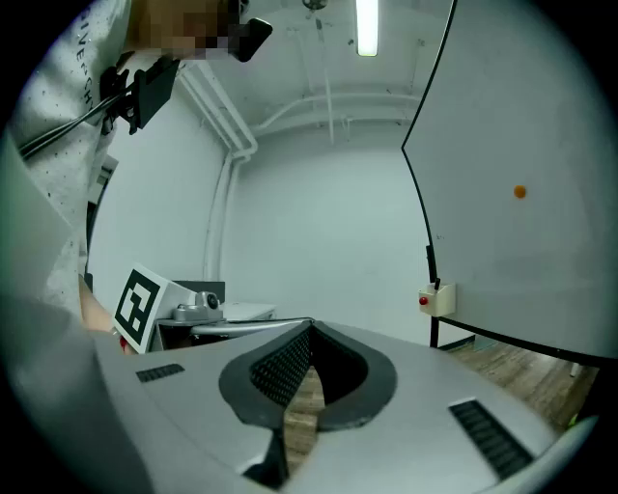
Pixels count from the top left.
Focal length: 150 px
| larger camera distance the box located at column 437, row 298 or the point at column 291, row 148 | the point at column 291, row 148 |
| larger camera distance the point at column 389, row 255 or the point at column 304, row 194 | the point at column 304, row 194 |
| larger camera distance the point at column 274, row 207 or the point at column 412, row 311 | the point at column 274, row 207 |
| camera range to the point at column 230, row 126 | 1.66 m |
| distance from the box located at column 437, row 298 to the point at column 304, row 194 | 1.91 m |
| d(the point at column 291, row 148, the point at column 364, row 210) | 1.68 m |
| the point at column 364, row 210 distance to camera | 1.82 m |
